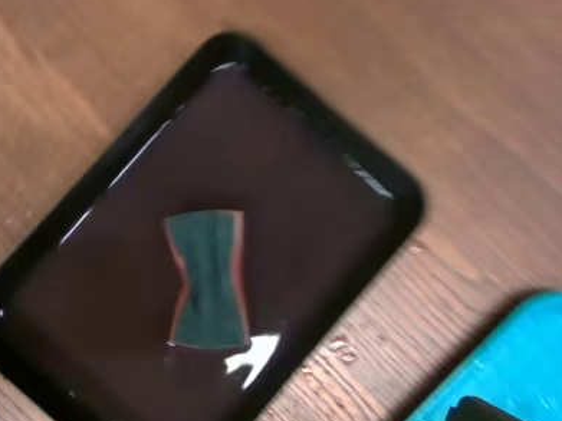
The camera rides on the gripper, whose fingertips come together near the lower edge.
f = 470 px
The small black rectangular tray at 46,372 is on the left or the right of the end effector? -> Left.
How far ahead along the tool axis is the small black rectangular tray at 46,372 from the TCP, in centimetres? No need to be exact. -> 18 cm from the fingertips.
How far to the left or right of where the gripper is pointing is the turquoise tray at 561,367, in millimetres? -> About 248 mm to the right, I think.
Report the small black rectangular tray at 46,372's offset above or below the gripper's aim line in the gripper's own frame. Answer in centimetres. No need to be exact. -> Shift 15 cm down.
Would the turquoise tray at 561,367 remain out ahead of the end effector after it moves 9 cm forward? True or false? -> True.
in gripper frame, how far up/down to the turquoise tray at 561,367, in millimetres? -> Go 152 mm down.
